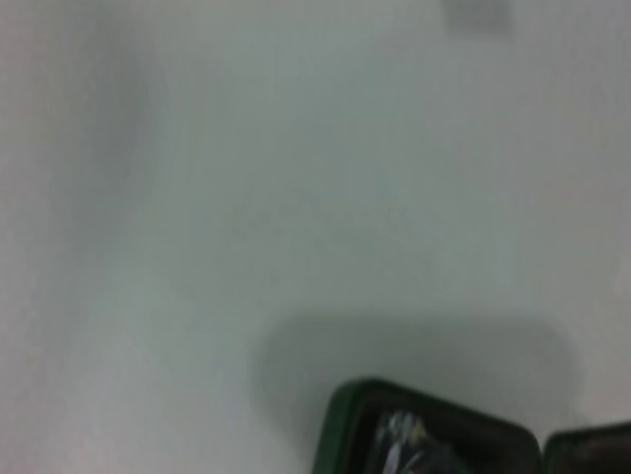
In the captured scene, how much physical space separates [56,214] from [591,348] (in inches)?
7.17

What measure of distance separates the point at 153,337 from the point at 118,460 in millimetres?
36

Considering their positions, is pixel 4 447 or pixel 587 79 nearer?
pixel 4 447

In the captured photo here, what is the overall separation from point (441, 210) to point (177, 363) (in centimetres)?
10.2

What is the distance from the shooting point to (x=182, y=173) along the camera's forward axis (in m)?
0.242

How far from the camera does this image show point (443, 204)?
0.268 metres

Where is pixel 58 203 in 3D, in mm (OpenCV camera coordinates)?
(-74, -10, 228)

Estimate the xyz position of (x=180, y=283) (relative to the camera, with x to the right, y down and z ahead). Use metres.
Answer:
(-0.040, 0.014, 0.235)

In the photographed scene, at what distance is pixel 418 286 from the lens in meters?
0.260

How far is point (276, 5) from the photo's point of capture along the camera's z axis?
26.1 cm

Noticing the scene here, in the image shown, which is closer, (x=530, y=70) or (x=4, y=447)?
(x=4, y=447)

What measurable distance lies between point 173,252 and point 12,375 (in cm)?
5.6

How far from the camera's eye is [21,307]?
0.220m

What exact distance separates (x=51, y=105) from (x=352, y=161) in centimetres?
9.4

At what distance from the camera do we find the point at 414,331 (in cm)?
25.6

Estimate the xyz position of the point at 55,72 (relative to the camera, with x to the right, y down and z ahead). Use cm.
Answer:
(-7.6, -4.8, 23.5)

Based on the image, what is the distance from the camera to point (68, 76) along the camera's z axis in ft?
0.773

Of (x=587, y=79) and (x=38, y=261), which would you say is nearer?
(x=38, y=261)

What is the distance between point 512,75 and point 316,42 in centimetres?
7.3

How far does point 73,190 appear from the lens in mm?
231

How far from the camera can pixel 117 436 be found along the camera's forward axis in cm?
22.2
